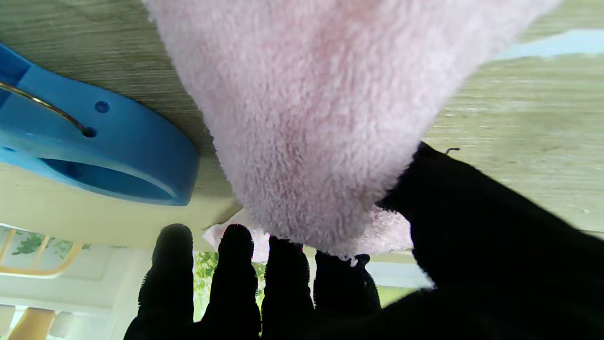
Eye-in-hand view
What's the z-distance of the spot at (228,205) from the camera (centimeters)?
Measured from the camera, the spot at (228,205) is 21.5 centimeters away.
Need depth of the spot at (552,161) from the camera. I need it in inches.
In this image, the depth of the spot at (552,161) is roughly 4.6 inches.
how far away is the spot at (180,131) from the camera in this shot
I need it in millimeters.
Seen from the camera, the spot at (180,131) lies at a depth of 119 millimeters.
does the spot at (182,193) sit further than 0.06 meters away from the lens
yes
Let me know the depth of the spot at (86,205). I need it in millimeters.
The spot at (86,205) has a depth from the camera of 257 millimeters.
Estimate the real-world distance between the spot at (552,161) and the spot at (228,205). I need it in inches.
A straight line from the spot at (552,161) to the spot at (228,205) would be 7.9 inches long.
